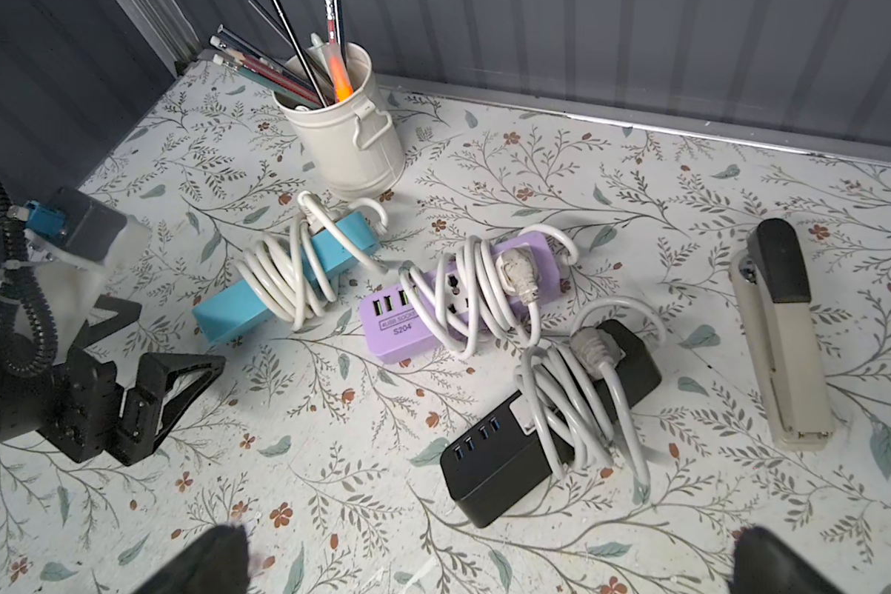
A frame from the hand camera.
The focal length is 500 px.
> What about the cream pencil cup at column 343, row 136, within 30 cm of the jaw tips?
no
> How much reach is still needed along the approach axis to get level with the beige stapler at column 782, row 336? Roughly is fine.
9 in
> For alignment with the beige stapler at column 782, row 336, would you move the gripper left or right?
right
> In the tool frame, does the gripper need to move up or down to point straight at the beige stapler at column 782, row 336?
down
